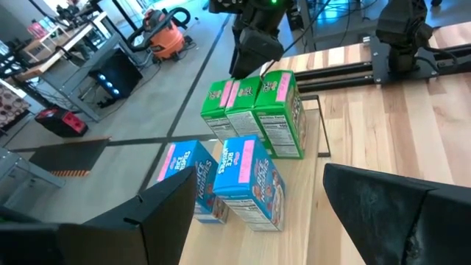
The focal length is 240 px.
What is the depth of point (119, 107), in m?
3.087
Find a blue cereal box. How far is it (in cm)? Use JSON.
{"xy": [249, 183], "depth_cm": 24.5}
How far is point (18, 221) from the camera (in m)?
1.960
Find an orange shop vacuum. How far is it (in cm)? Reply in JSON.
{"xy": [165, 40], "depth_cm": 307.9}
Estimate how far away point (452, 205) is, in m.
0.051
